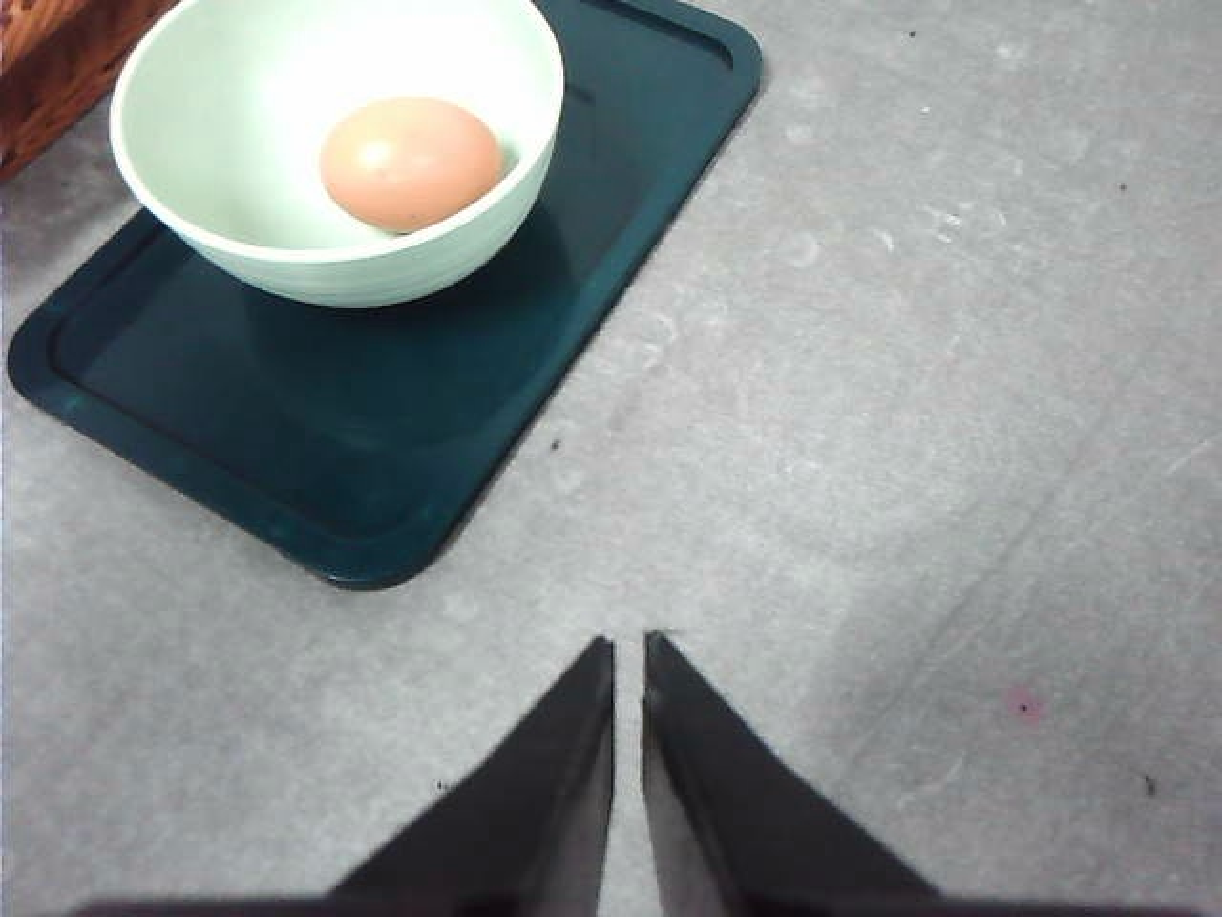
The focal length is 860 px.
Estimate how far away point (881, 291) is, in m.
0.306
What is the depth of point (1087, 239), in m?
0.317
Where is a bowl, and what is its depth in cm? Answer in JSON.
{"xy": [231, 94], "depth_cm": 28.6}
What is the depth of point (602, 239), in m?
0.310
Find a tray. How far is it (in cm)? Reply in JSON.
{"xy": [346, 434], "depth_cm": 27.5}
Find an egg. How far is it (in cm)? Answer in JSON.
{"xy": [405, 163], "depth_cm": 27.2}
